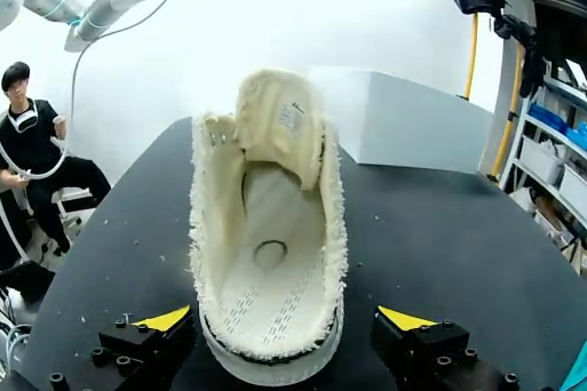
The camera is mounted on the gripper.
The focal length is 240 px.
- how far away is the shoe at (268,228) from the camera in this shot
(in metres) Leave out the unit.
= 0.192
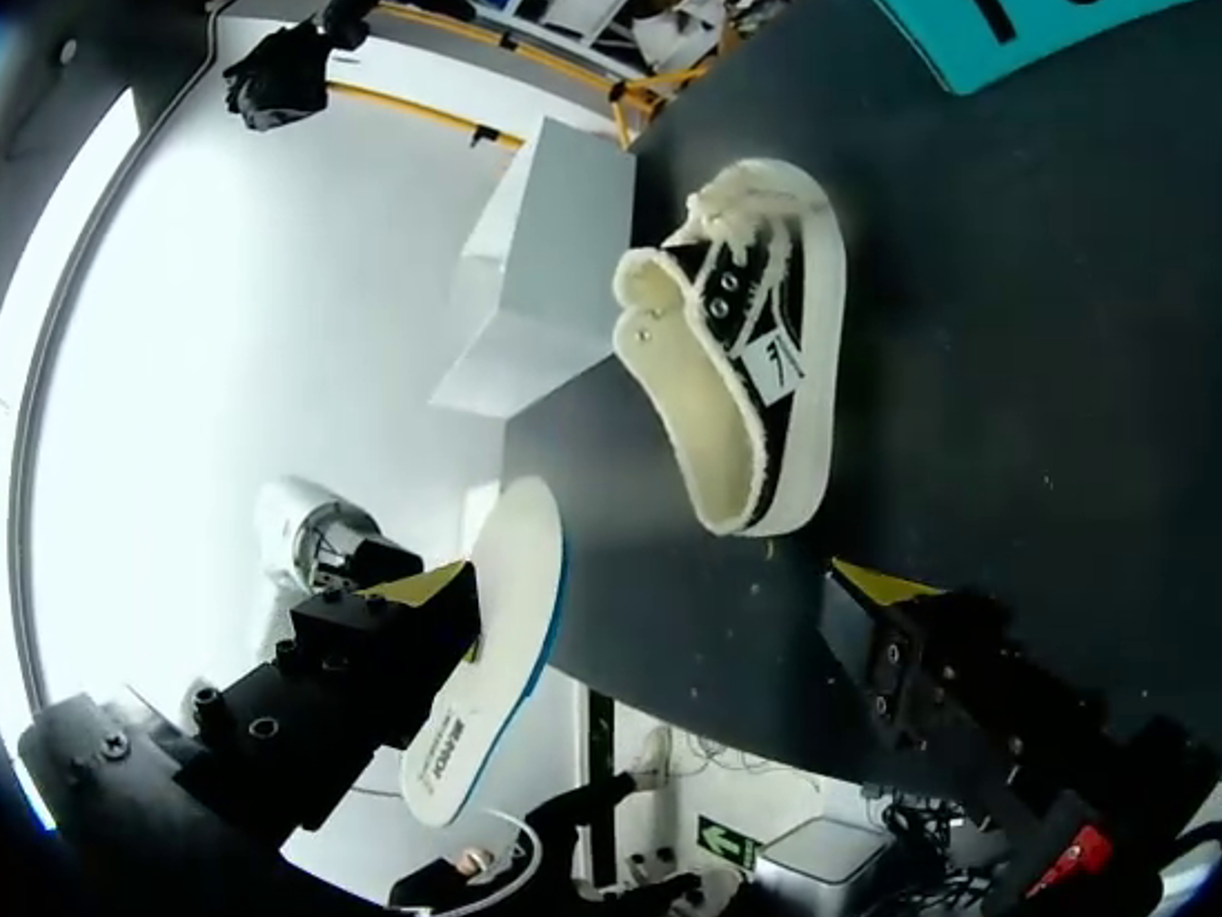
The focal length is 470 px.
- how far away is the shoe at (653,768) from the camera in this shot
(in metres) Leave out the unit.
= 1.298
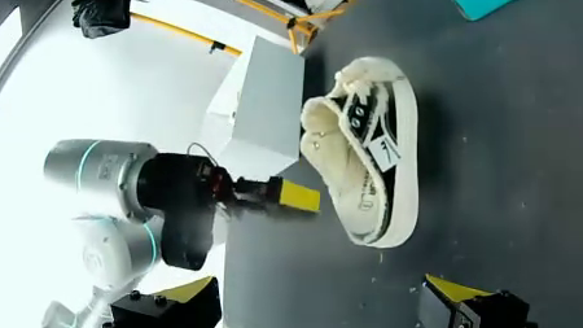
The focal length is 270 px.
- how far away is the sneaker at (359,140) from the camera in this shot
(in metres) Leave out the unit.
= 0.271
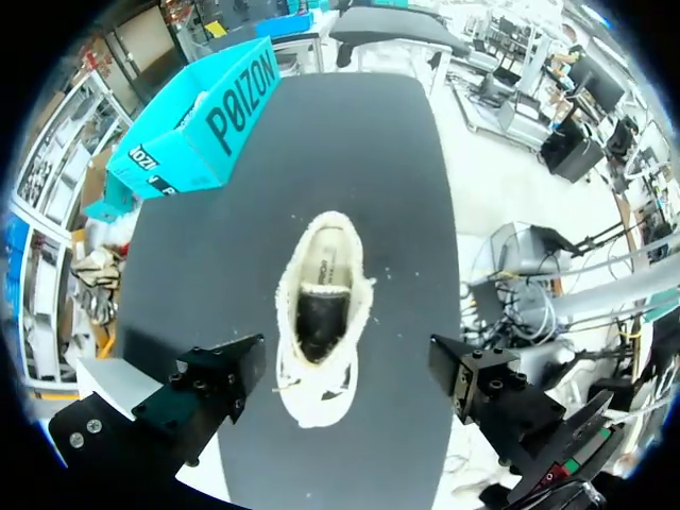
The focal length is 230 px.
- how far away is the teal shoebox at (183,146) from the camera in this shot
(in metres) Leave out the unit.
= 0.233
